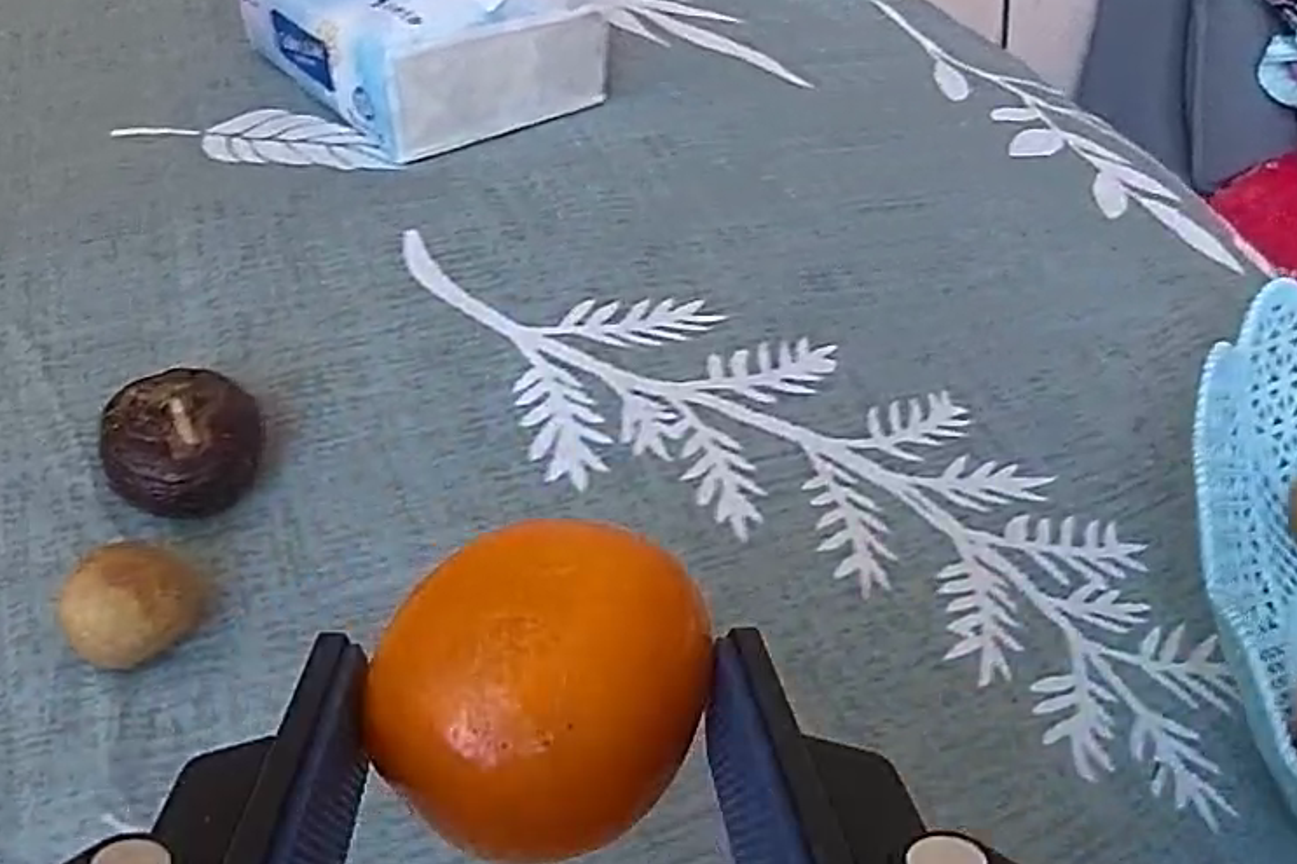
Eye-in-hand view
- quick q: the tissue box @ x=426, y=72 or the dark round fruit @ x=184, y=435, which is smaller in real life?
- The dark round fruit.
- To end up at the tissue box @ x=426, y=72, should the small tan fruit @ x=126, y=601 be nudged left or right?
- Right.
- Is it left or right that the dark round fruit @ x=184, y=435 needs to move in order to be horizontally centred in the image?
- Right.
- To put the small tan fruit @ x=126, y=601 where the orange @ x=543, y=671 is, should it go right or left in the photo?
- Right.
- Compared to the dark round fruit @ x=184, y=435, is the tissue box @ x=426, y=72 down or up on screen?
- Up.
- The dark round fruit @ x=184, y=435 doesn't move, so does the orange @ x=543, y=671 have to travel farther from the camera or closer to the camera to get to it?
- Farther.
